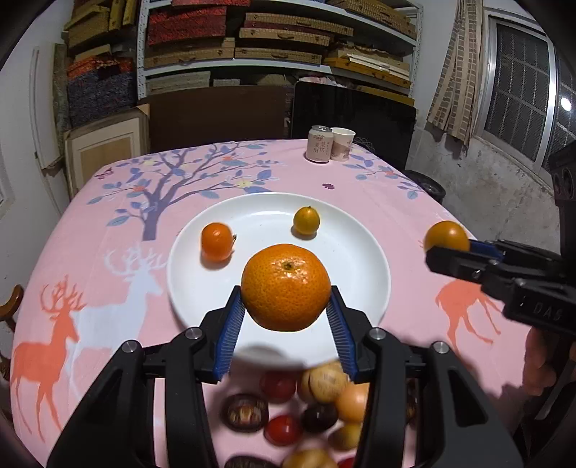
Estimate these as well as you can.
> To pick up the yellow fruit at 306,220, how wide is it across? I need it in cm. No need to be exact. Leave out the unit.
4
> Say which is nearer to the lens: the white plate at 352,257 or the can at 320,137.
white plate
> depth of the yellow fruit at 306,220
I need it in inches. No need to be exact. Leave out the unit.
12
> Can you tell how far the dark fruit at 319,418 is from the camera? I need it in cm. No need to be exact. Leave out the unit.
13
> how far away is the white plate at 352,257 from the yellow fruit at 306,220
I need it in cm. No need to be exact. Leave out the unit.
8
